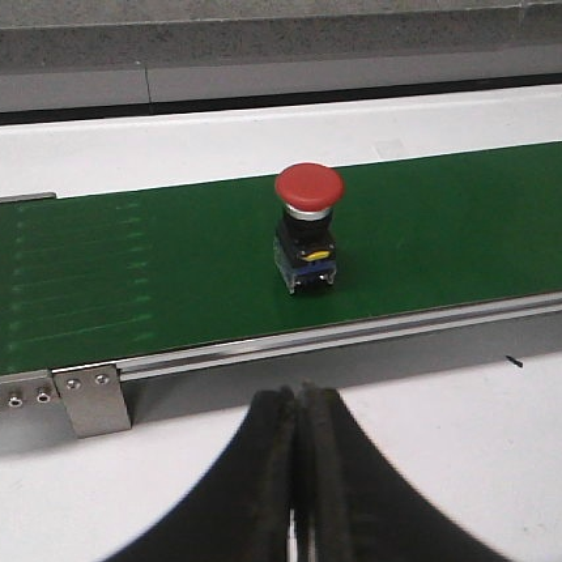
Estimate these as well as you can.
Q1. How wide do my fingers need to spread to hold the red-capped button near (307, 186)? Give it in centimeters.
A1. About 3.8 cm.

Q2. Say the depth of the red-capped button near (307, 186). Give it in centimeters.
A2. About 35.6 cm.

